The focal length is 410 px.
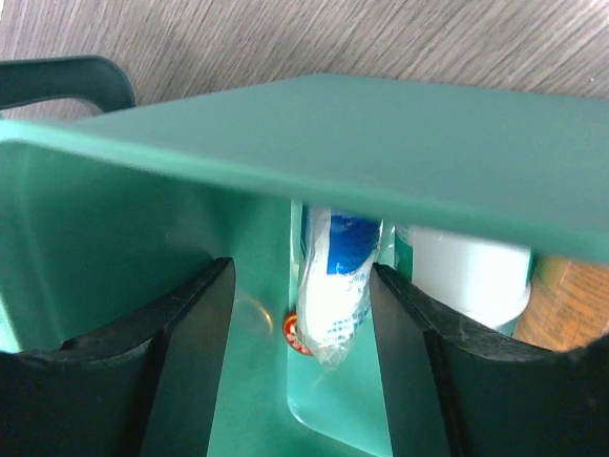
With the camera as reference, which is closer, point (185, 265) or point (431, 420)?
point (431, 420)

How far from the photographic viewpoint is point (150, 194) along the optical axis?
0.106 meters

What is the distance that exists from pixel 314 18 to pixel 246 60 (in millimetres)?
35

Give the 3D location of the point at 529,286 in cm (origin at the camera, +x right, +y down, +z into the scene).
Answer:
(7.2, 1.8, 13.1)

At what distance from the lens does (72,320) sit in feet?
0.308

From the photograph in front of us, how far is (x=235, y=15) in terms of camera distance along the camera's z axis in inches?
6.46

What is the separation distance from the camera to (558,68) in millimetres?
128

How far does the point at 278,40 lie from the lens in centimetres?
16.1

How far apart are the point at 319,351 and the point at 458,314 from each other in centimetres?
8.8

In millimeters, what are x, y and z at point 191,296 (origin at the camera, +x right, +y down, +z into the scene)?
(-29, 17, 105)

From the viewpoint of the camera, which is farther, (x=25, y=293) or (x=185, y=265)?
(x=185, y=265)

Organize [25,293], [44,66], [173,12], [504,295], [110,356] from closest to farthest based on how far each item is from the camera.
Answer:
[110,356] < [25,293] < [504,295] < [44,66] < [173,12]

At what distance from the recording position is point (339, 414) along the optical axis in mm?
234

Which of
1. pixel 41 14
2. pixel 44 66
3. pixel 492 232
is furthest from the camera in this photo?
pixel 41 14

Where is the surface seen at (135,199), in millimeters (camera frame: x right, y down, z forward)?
(-42, -7, 102)

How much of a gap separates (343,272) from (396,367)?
0.146 feet

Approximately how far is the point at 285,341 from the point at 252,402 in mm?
34

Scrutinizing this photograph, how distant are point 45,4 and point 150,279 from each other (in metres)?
0.175

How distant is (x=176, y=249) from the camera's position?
12.3 centimetres

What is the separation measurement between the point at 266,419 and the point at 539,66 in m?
0.212

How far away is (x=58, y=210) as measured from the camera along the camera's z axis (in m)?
0.083

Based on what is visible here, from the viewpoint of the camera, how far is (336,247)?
0.140 m

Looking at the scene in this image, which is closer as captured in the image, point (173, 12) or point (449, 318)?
point (449, 318)
